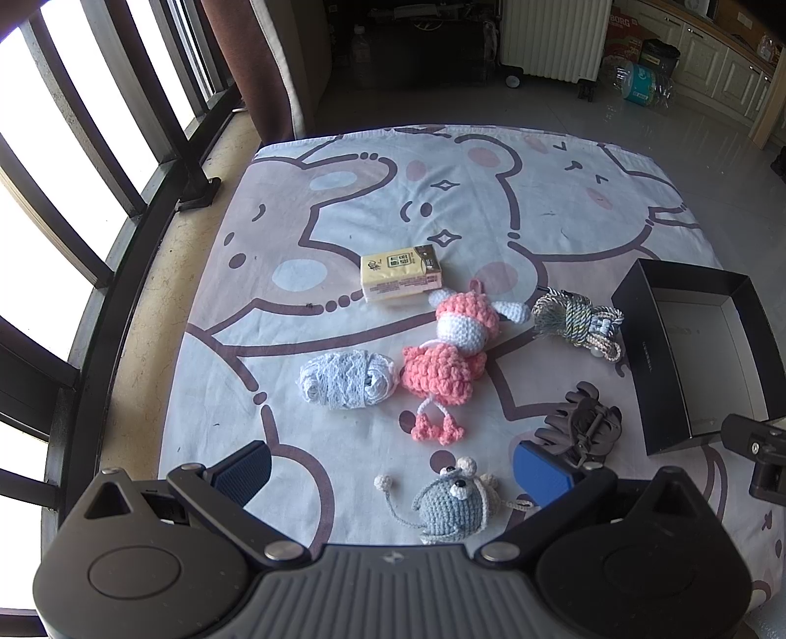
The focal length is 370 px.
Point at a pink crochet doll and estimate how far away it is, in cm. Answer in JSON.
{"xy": [440, 369], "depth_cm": 27.3}
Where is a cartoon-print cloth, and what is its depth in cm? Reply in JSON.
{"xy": [517, 209], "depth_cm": 41.0}
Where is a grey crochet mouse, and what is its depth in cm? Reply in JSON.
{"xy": [457, 507], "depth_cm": 23.3}
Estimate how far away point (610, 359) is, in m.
0.301
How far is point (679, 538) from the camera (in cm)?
5.2
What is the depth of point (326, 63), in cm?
82.2
